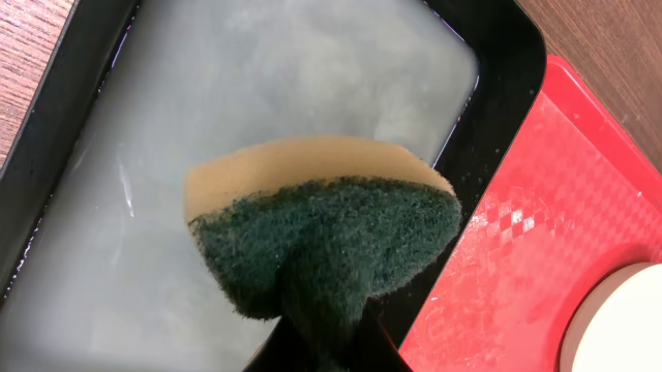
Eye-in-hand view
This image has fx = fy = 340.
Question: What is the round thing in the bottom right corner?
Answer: A white, round-topped object, perhaps a container or lid

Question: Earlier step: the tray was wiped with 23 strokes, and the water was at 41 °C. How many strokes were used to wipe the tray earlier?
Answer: 23 strokes

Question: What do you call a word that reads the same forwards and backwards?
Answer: It is called a palindrome.

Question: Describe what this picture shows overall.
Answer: A two-layered sponge, tan on one side and dark green on the other, is held over a dark-rimmed tray with a wet-looking, greyish surface. To the right is a bright red tray with a round white object on it. Wood-grain surface shows in the upper corners.

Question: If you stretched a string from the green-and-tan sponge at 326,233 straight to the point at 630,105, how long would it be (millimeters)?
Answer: 343 mm.

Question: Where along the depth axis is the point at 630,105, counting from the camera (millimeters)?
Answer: 284 mm.

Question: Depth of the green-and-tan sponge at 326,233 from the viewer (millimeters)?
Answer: 71 mm.

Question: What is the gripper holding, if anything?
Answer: A sponge

